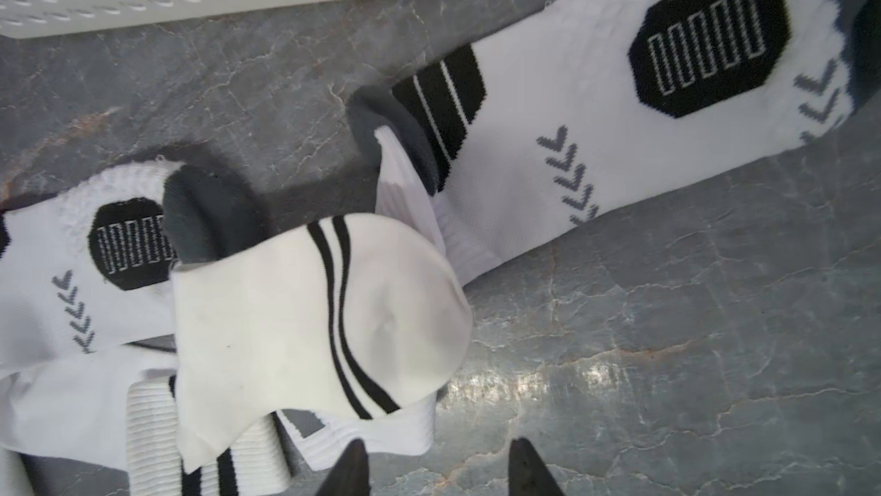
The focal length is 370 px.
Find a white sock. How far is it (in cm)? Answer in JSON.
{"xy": [263, 304], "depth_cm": 15.4}
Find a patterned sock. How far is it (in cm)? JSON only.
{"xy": [697, 62], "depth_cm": 14.8}
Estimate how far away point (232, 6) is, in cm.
17.6
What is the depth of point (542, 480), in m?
0.081
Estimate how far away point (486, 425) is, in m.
0.188
